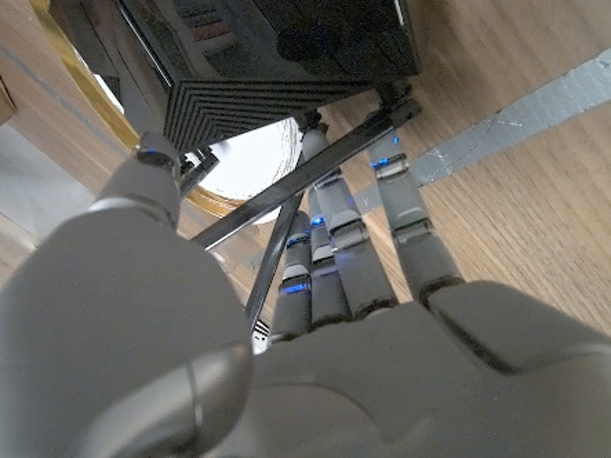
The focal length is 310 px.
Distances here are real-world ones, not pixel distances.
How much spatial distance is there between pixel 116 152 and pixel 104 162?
7.0 cm

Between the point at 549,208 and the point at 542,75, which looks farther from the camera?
the point at 549,208

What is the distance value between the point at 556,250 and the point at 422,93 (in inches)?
4.76

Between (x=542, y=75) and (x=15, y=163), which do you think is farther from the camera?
(x=15, y=163)

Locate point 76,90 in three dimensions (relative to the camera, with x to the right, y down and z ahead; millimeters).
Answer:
(-260, -144, 335)

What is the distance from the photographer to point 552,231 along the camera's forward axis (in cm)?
18.8

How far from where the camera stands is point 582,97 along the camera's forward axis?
13.9 cm

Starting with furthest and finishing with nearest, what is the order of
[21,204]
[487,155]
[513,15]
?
[21,204] → [487,155] → [513,15]

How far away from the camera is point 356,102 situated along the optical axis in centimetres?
18.5

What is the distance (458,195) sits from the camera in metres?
0.200

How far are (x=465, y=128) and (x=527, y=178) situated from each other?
0.041m

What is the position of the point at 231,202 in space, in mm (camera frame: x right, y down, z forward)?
(-86, -28, 346)

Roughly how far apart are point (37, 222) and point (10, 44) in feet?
1.076

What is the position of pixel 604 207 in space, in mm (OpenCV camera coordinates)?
(148, -9, 166)

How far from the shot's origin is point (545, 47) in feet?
0.439

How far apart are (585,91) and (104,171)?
0.560 m

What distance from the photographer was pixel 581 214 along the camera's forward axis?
174 mm

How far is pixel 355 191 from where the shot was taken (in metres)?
0.238

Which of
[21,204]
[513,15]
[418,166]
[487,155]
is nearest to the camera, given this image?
[513,15]

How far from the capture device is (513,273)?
8.83 inches

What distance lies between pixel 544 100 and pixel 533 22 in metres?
0.031

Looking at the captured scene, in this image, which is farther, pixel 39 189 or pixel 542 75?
pixel 39 189

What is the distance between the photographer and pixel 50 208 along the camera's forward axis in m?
0.560
